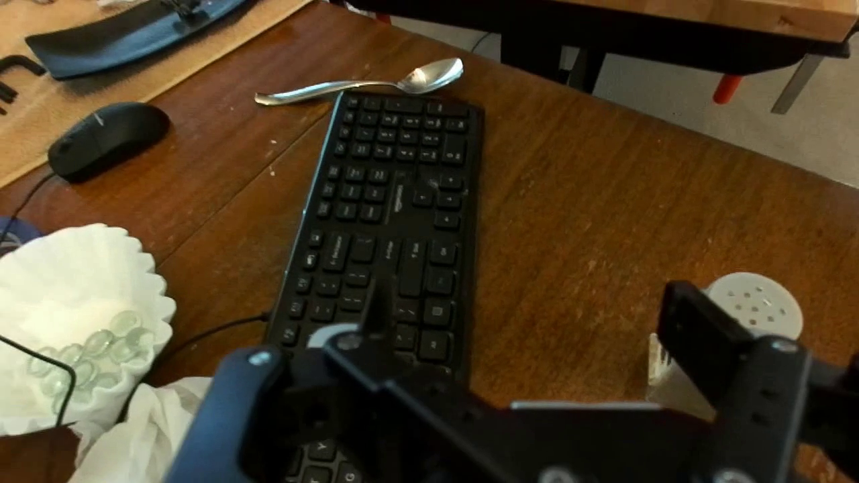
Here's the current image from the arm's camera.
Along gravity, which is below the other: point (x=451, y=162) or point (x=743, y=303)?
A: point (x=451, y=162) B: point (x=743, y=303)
A
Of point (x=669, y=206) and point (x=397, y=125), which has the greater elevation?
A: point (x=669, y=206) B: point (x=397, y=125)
B
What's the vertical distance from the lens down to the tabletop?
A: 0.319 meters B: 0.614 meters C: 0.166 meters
A
